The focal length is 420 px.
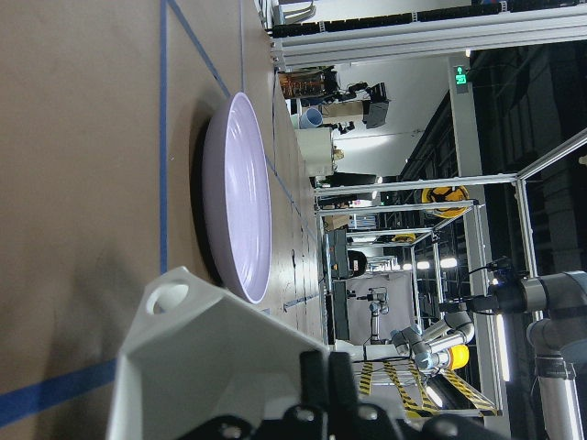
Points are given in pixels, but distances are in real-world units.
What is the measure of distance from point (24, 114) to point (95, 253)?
6.6cm

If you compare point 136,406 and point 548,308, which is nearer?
point 136,406

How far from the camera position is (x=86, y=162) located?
0.19 meters

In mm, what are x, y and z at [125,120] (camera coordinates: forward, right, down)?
(224, -91, -52)

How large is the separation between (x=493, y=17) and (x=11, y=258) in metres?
0.81

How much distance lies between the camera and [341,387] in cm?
13.0

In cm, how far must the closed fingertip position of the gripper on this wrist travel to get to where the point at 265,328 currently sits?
3.1

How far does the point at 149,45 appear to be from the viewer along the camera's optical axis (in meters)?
0.26

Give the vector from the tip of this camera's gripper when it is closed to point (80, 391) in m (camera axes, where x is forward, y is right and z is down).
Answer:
(0.010, -0.100, 0.011)

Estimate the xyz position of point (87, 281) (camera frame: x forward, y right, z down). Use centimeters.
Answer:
(18.1, -9.0, 2.7)

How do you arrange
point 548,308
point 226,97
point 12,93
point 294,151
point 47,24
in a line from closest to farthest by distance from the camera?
point 12,93, point 47,24, point 226,97, point 548,308, point 294,151

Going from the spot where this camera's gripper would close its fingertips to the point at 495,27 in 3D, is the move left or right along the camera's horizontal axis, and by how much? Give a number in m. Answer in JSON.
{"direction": "right", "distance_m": 0.333}

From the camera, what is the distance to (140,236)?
9.14 inches

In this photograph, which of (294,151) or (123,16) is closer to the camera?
(123,16)

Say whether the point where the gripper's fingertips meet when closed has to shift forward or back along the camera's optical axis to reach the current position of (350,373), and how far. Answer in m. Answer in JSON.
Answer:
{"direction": "back", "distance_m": 0.020}

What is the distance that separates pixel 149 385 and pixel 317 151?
146.1 centimetres

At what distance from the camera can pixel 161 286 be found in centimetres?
19.4

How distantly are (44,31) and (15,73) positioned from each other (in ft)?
0.09

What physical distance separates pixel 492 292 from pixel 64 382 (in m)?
0.94

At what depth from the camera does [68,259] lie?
170 millimetres

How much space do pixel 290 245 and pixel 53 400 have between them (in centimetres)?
75.7

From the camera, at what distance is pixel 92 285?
18.5cm

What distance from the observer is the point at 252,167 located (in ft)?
1.59

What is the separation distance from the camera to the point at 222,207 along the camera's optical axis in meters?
0.31

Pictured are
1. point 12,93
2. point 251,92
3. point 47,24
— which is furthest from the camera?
point 251,92

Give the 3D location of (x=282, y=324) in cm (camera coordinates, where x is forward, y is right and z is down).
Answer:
(17.2, -0.6, 4.3)
